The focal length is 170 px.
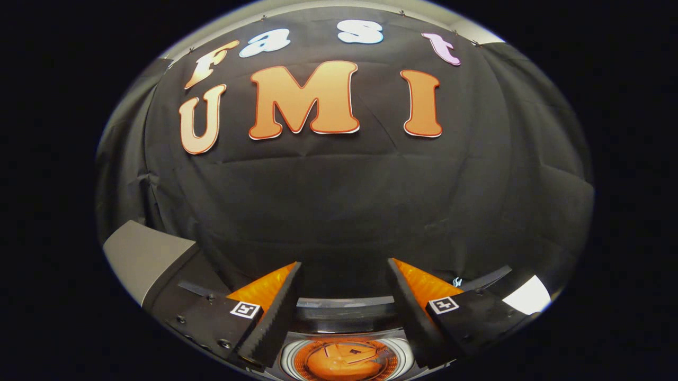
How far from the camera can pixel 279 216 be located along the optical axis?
2.008 ft

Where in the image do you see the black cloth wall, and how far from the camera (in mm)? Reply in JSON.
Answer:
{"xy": [339, 201], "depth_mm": 604}

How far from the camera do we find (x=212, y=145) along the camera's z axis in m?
0.497

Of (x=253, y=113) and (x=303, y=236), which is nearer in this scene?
(x=253, y=113)

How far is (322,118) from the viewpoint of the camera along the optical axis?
0.505m

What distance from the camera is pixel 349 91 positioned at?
1.560 ft

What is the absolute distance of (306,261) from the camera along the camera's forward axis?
684 mm

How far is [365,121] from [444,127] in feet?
1.041

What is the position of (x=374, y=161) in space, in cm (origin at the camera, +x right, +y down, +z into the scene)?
(10.3, -12.5, 56.2)

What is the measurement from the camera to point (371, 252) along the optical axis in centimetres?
68.6

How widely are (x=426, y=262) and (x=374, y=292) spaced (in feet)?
1.120

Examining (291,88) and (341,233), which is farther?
(341,233)

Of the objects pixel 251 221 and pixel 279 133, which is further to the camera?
pixel 251 221

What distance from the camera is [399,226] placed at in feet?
2.143

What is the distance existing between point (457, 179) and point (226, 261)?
1213mm

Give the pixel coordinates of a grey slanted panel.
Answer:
[143,254]

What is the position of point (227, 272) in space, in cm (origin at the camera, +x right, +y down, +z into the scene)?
(-68.5, 53.4, 71.6)

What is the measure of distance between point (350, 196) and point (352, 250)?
0.274 m

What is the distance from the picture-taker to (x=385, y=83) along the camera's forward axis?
469 millimetres
